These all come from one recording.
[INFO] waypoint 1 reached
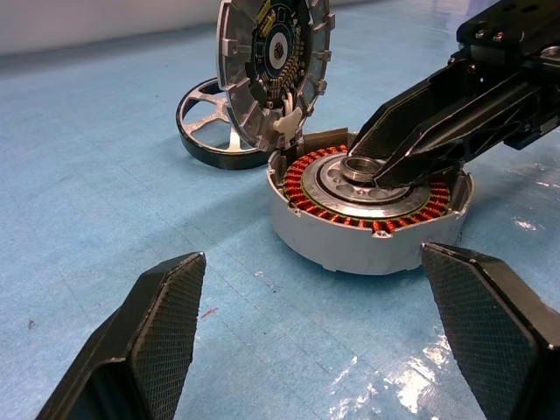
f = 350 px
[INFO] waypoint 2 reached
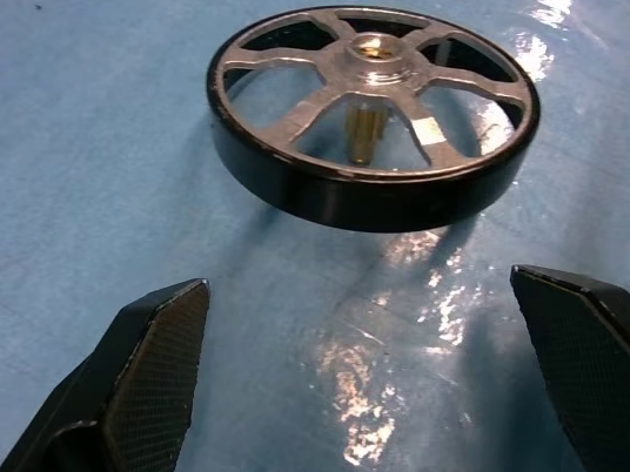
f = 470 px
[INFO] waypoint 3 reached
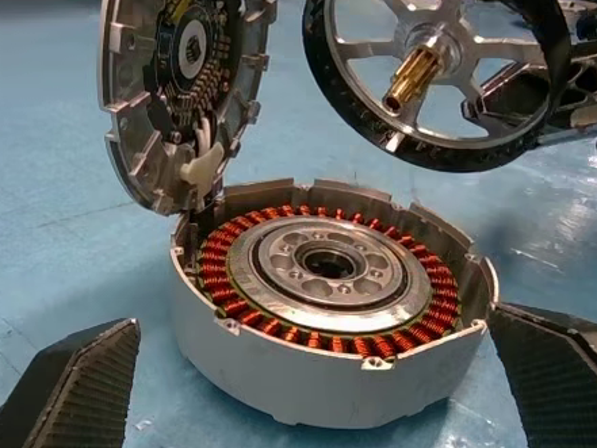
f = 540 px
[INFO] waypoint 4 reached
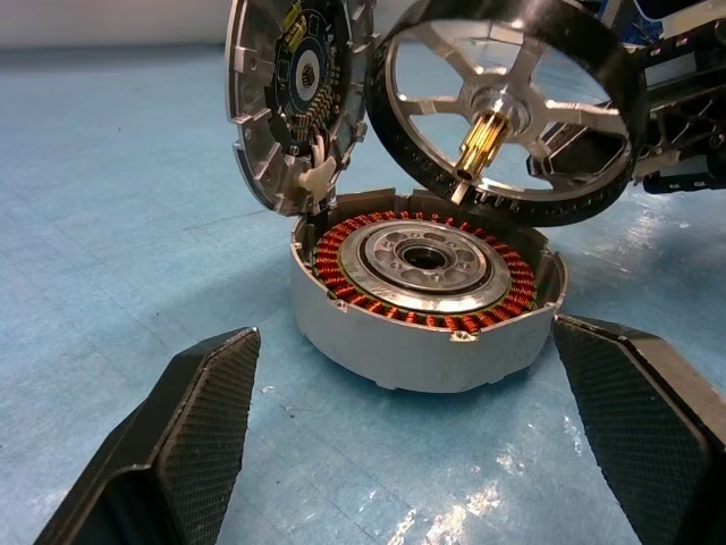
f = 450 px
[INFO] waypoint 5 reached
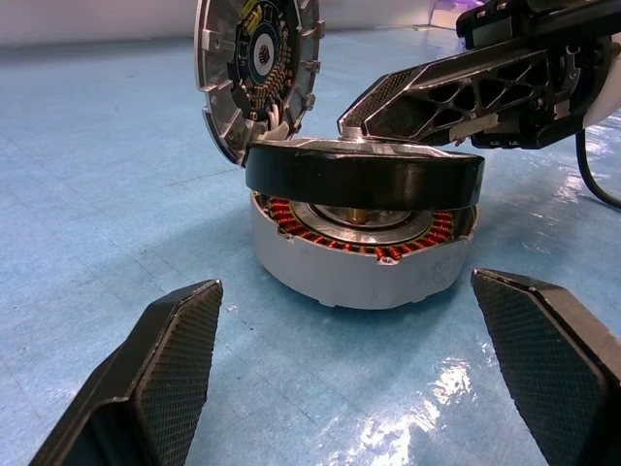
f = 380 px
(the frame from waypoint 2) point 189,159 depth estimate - 5.8 inches.
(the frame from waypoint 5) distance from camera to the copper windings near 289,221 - 5.9 inches.
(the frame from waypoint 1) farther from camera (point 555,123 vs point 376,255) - Point 555,123.
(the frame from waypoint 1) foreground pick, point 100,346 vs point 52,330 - Point 100,346.
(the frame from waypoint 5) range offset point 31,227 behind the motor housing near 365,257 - 2.2 inches.
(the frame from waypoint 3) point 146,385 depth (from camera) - 5.6 inches.
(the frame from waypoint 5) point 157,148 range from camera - 10.2 inches.
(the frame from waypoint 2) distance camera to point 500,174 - 4.3 inches.
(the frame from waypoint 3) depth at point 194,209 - 6.4 inches.
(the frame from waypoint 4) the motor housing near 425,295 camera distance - 5.4 inches.
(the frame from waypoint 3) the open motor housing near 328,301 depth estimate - 5.6 inches.
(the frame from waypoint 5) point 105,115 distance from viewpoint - 12.0 inches.
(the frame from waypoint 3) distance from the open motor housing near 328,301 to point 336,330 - 0.4 inches.
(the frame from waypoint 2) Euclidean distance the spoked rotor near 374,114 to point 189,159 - 2.4 inches.
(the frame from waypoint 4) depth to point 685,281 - 8.7 inches.
